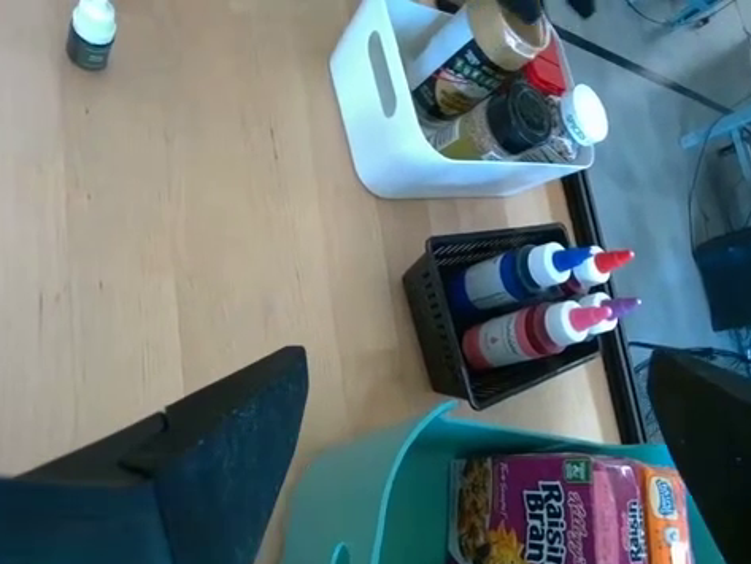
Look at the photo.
In 3D, how far are the fingertips from the black tray at <454, 340>? Use a full sentence.
Answer: Measured at the fingertips, my distance to the black tray at <454, 340> is 218 mm.
